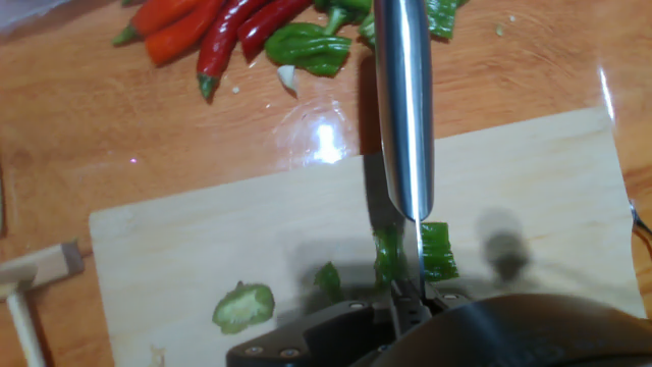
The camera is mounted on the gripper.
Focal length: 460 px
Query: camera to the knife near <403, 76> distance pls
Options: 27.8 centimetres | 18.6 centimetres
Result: 18.6 centimetres
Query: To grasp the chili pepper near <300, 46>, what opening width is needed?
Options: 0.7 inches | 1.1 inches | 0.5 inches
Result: 1.1 inches
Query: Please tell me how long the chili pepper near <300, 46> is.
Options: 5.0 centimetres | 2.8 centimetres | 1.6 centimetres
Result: 5.0 centimetres
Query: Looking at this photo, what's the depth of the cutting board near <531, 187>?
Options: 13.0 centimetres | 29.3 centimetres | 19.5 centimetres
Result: 29.3 centimetres
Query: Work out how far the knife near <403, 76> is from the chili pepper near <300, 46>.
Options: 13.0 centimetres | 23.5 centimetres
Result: 13.0 centimetres
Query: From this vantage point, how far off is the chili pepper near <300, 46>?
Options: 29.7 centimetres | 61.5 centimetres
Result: 29.7 centimetres
